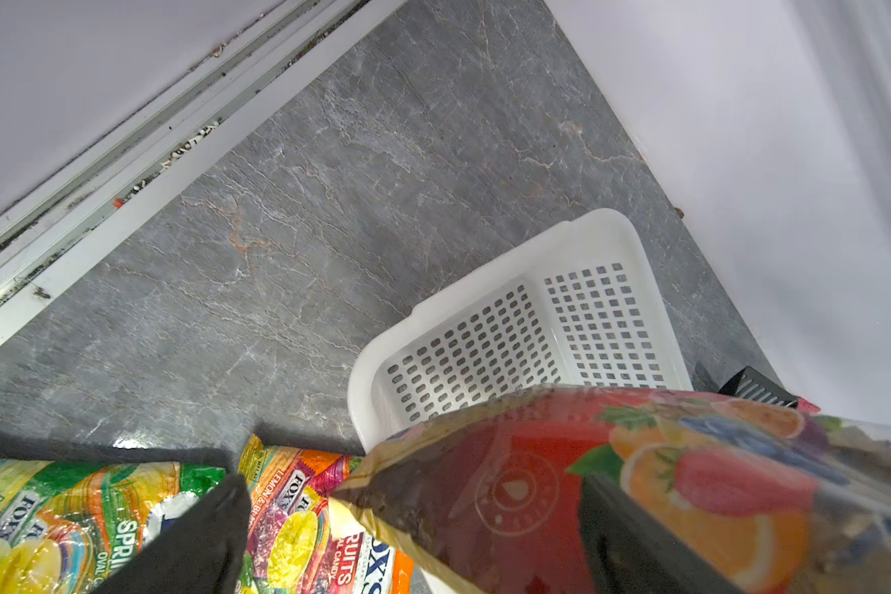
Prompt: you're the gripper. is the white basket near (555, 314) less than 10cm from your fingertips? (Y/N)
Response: N

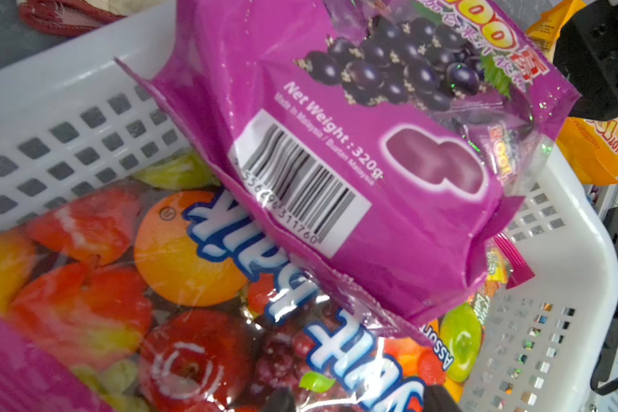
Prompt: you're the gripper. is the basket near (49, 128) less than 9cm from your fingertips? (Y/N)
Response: N

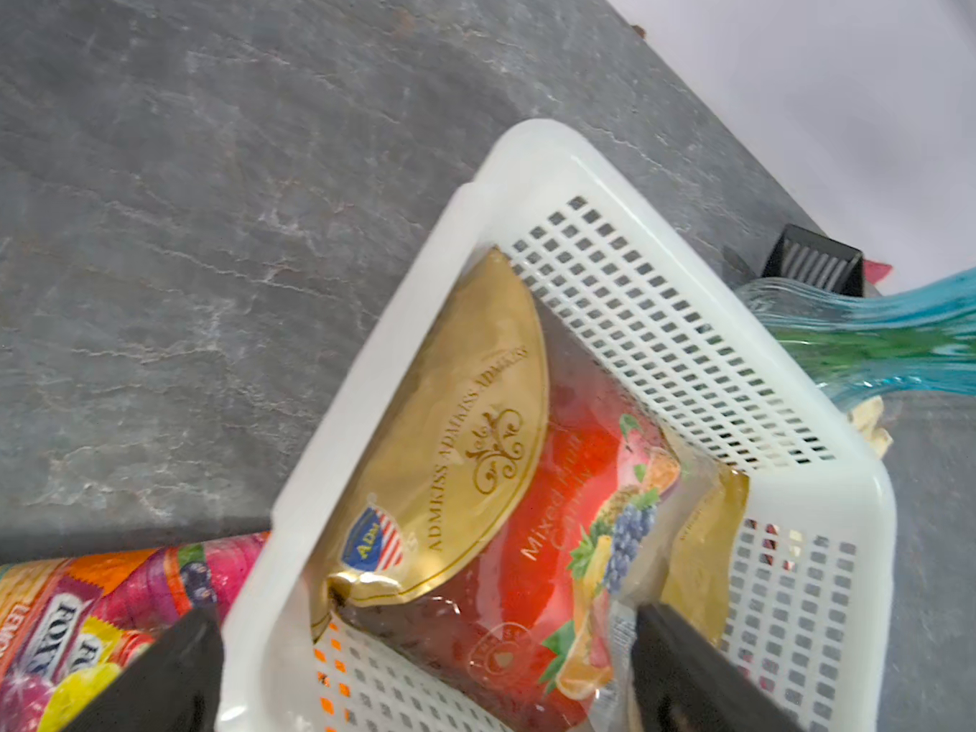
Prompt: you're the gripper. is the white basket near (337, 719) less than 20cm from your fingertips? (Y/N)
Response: Y

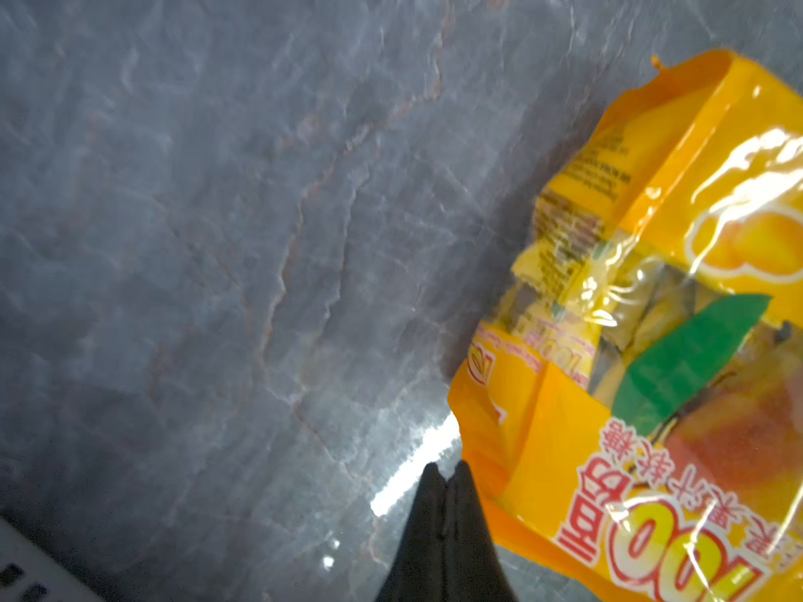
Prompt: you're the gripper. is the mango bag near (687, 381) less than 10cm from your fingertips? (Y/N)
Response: Y

